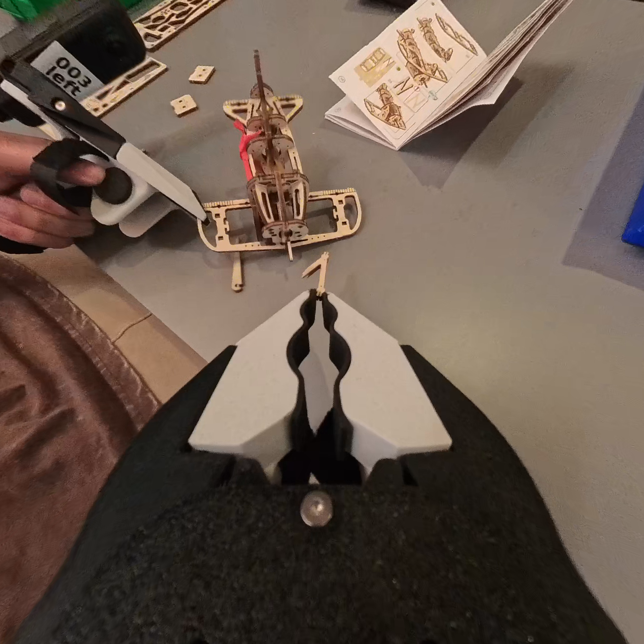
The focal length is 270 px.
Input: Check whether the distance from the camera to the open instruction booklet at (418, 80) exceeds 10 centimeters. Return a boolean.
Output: true
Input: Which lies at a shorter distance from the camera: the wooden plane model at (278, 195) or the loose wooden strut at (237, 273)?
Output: wooden plane model
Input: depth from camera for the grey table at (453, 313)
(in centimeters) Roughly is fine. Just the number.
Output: 19
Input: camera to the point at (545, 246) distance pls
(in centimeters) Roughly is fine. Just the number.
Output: 20
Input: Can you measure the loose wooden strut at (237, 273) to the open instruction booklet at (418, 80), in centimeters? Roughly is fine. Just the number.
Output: 26
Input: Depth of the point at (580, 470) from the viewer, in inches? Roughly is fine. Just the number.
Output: 6
